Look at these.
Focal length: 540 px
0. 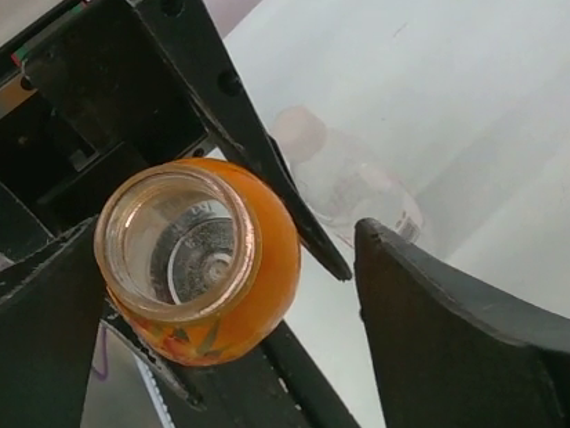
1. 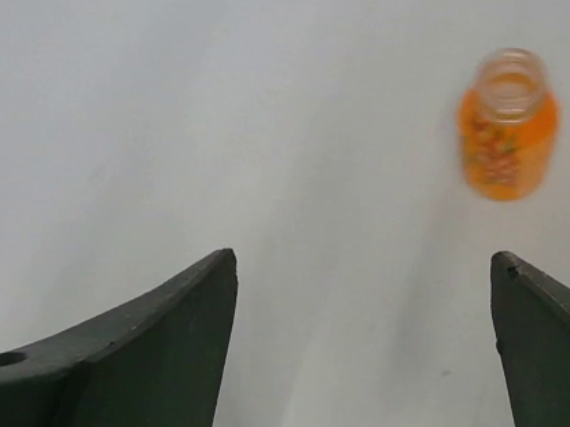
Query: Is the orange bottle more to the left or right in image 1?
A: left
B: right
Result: B: right
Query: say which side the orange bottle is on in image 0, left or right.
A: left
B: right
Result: A: left
